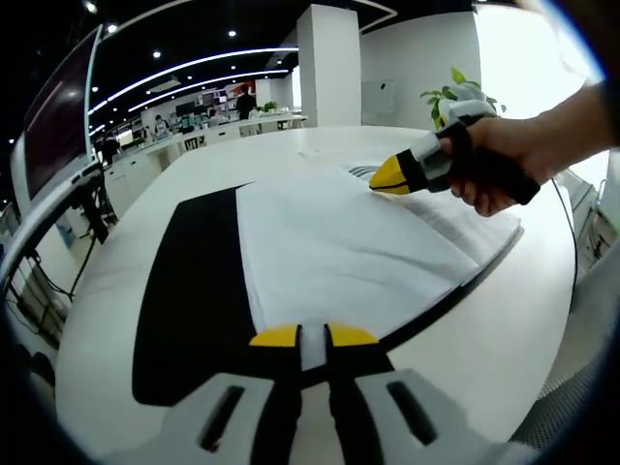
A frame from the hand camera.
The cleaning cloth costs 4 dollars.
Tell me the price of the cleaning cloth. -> 4 dollars
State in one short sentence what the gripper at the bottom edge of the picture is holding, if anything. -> Its jaws don't appear to be holding anything.
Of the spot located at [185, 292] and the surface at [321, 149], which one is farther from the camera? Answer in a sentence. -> That would be the surface at [321, 149].
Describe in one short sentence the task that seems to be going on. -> A white cloth seems to be being folded or spread out on a table.
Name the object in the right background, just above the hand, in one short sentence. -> It is a green leafy plant.
